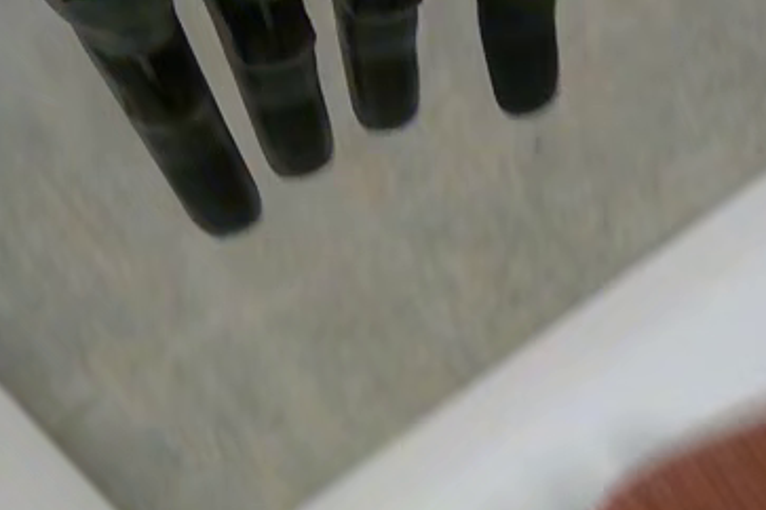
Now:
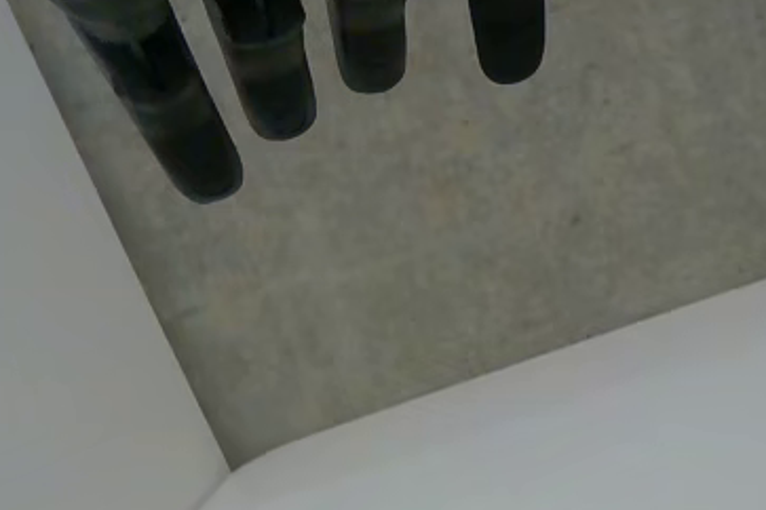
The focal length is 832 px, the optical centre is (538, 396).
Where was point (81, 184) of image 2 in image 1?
out of view
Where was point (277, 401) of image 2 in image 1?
[230, 489]
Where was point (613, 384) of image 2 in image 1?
[661, 323]
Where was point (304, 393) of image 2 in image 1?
[261, 468]
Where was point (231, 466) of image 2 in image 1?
out of view
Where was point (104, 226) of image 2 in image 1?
out of view
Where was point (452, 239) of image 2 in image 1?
[389, 216]
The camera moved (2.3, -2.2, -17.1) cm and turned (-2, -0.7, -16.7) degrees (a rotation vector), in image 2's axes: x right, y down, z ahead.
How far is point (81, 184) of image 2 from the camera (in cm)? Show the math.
Match in image 1: out of view, so can't triangulate
Depth ~ 63.5 cm
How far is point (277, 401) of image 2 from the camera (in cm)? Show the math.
Match in image 1: (230, 489)
Lens distortion: small
With the camera's turn undone = (230, 489) rotated by (2, 0.7, 16.7) degrees = (232, 369)
Disparity in x = 232 - 277 = -45 px
Pixels from centre = 232 - 538 = -306 px
Depth = (focal length * move right - pixels from centre * move ahead) / disparity = (832 * 2.3 - (-306) * (-17.1)) / (-45) = (1913.6 - 5232.6) / (-45) = -3319 / (-45) = 73.8 cm
